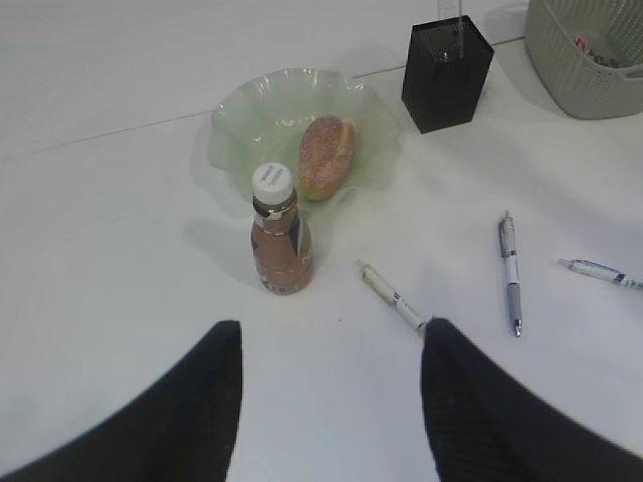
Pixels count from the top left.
The bread has a width of 5.8cm.
Judging from the image, the bread is about 9.8cm long.
The bread is at a depth of 54.6cm.
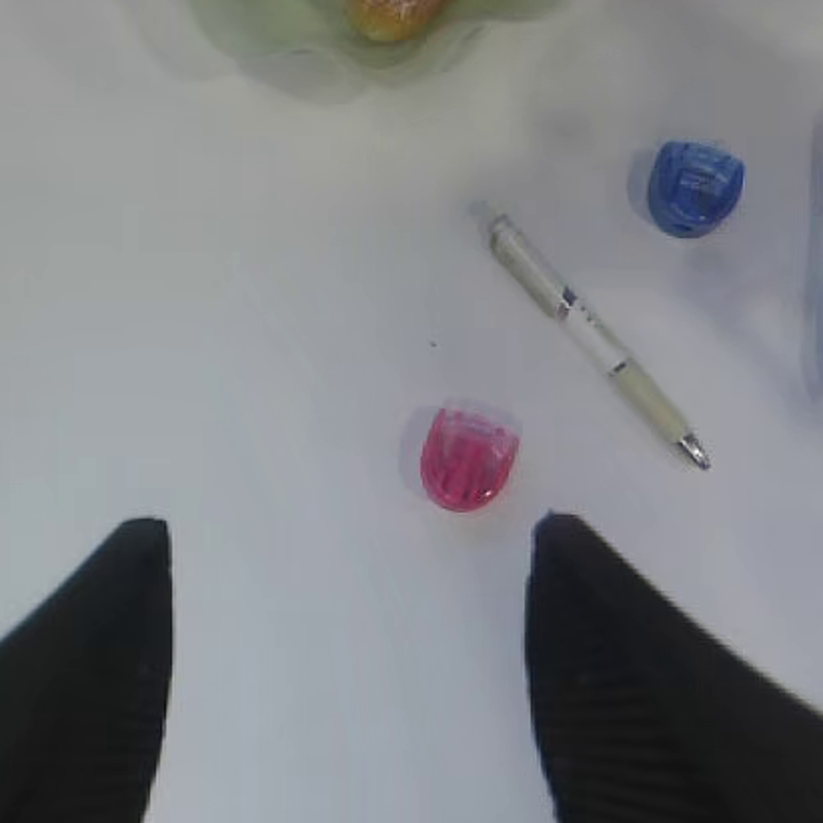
The blue sharpener at pixel (697, 179) has a width of 3.6cm.
The pink sharpener at pixel (471, 449) is at a depth of 41.2cm.
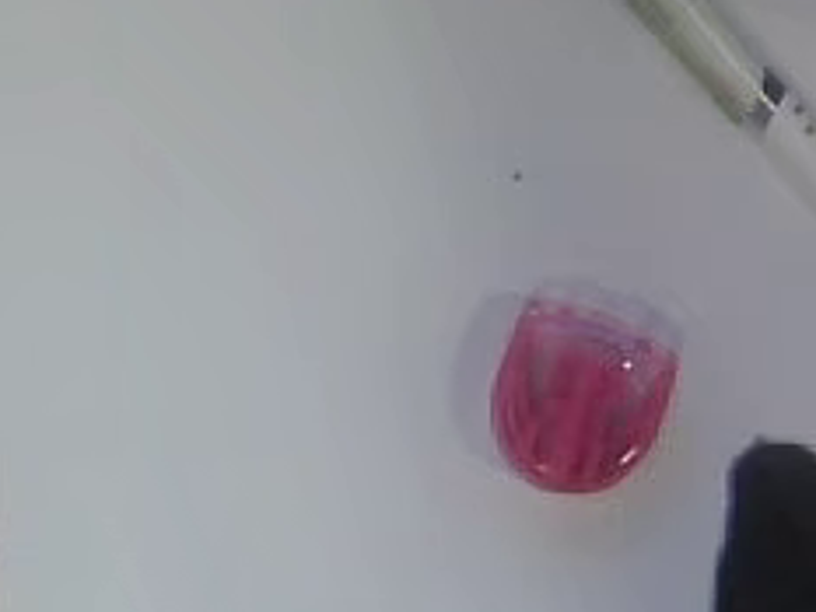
The pink pencil sharpener has a width of 3.7cm.
The pink pencil sharpener is at a depth of 38.3cm.
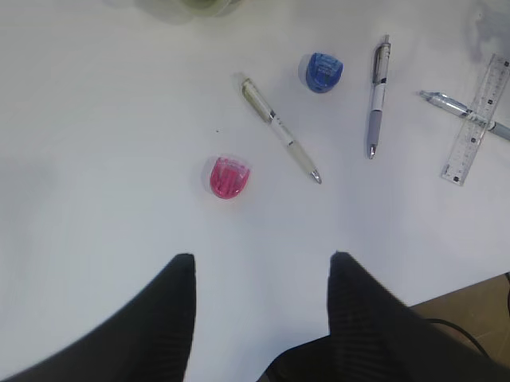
The pink sharpener at pixel (231, 173) is at a depth of 40.3cm.
